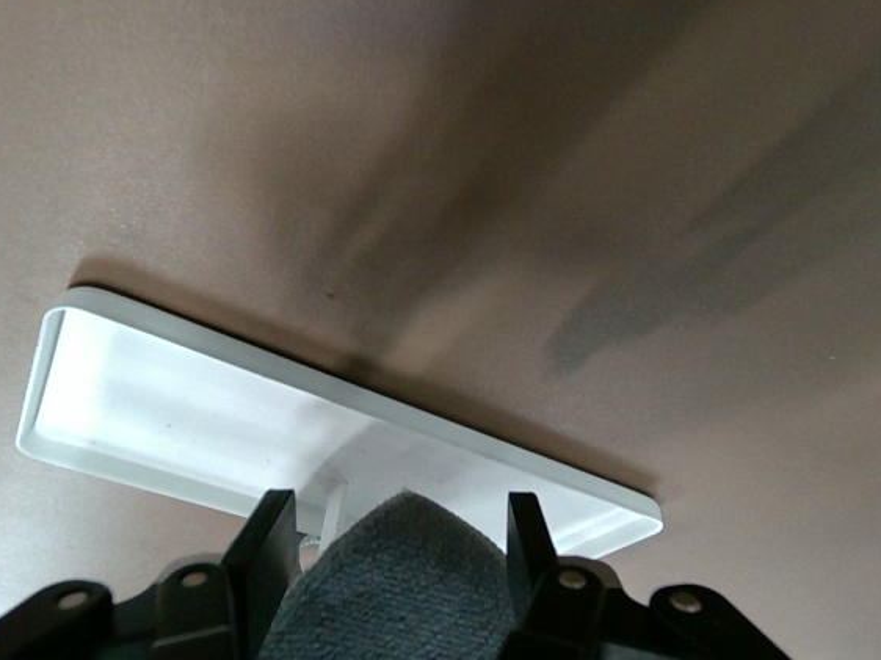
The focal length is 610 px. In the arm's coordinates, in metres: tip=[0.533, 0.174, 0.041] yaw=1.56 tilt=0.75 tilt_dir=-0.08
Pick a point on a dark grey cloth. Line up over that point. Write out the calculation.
Dark grey cloth: at (389, 587)
Going straight down, the gripper lands at: (401, 520)
Offset right in the picture ≈ -0.002 m
Offset up in the picture ≈ -0.006 m
Picture right, in the arm's axes = (cos(yaw), sin(yaw)) = (cos(1.56), sin(1.56)) = (0.011, 1.000)
Picture up, in the arm's axes = (-sin(yaw), cos(yaw)) = (-1.000, 0.011)
Move = offset right * picture right + offset up * picture up = -0.002 * (0.011, 1.000) + (-0.006) * (-1.000, 0.011) = (0.006, -0.002) m
New position = tip + move = (0.533, 0.174) + (0.006, -0.002) = (0.539, 0.172) m
Distance to move = sqrt(0.006^2 + (-0.002)^2) = 0.006 m
Lined up before moving (within 0.02 m)? 0.006 < 0.02, so yes
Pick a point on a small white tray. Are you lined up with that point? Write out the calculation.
Small white tray: at (170, 409)
Going straight down, the gripper lands at: (401, 520)
Offset right in the picture ≈ -0.087 m
Offset up in the picture ≈ -0.022 m (measured in the arm's xy plane; from this camera angle, the point appears above the landing spot)
Picture right, in the arm's axes = (cos(yaw), sin(yaw)) = (cos(1.56), sin(1.56)) = (0.011, 1.000)
Picture up, in the arm's axes = (-sin(yaw), cos(yaw)) = (-1.000, 0.011)
Move = offset right * picture right + offset up * picture up = -0.087 * (0.011, 1.000) + (-0.022) * (-1.000, 0.011) = (0.021, -0.087) m
New position = tip + move = (0.533, 0.174) + (0.021, -0.087) = (0.554, 0.087) m
Distance to move = sqrt(0.021^2 + (-0.087)^2) = 0.089 m
Lined up (within 0.02 m)? 0.089 >= 0.02, so no
